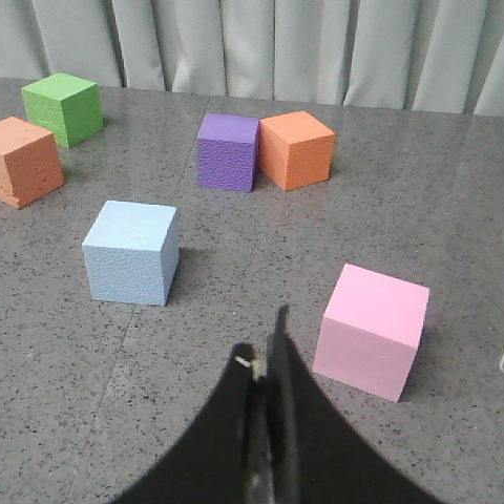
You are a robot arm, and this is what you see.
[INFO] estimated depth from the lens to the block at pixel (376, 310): 34.7 cm
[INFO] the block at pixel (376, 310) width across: 6.1 cm
